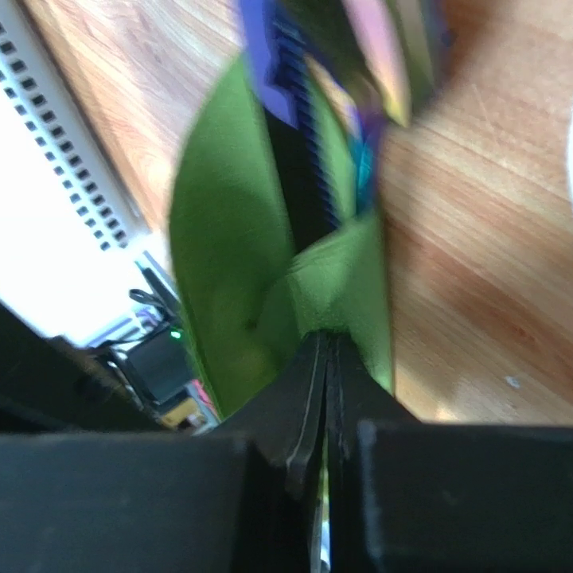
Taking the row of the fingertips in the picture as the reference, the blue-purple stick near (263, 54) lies above it.
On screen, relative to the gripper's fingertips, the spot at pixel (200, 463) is lower.
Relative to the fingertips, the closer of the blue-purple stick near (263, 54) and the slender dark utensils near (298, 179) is the slender dark utensils.
